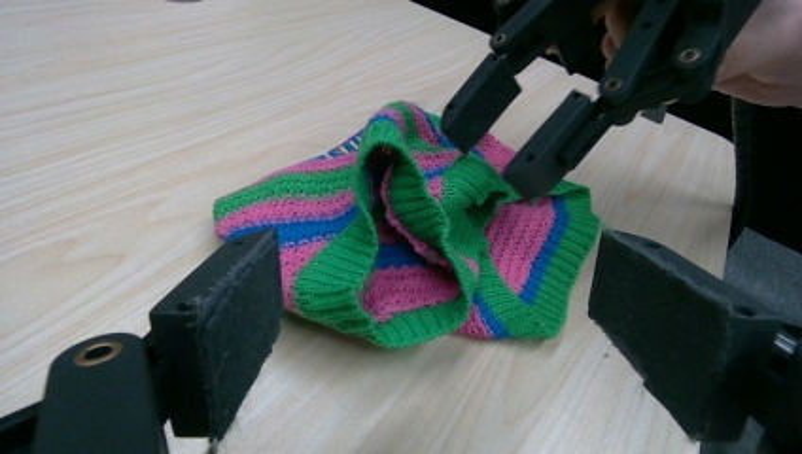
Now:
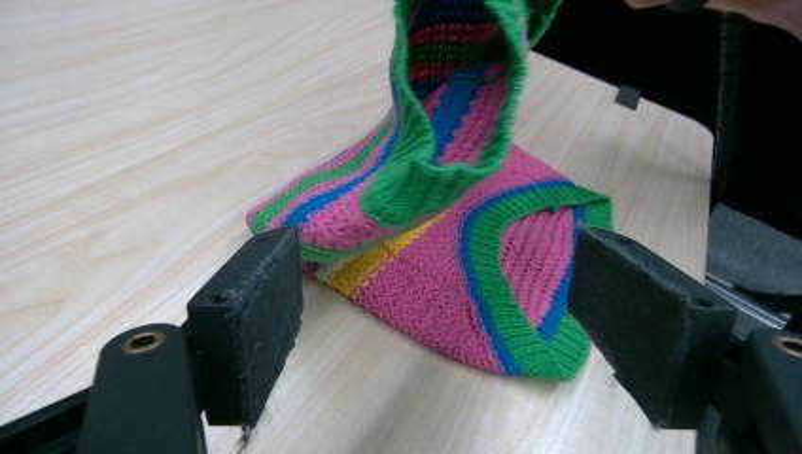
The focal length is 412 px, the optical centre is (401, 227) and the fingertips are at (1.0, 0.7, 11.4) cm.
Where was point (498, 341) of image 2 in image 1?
[485, 309]
